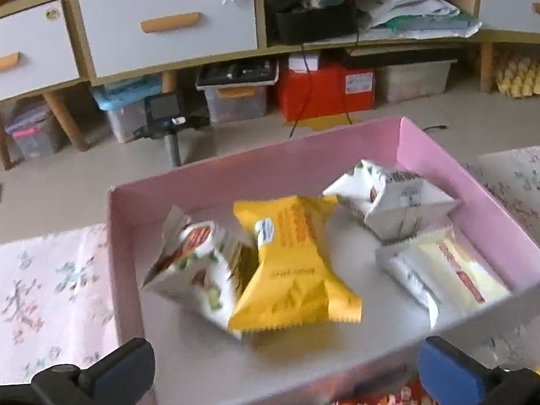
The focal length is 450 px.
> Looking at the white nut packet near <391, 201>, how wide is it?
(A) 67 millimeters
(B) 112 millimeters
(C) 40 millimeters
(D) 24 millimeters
A
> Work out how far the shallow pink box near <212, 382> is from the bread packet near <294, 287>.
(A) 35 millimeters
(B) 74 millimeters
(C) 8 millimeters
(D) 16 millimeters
B
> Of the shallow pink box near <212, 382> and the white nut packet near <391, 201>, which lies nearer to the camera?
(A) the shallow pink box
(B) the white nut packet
A
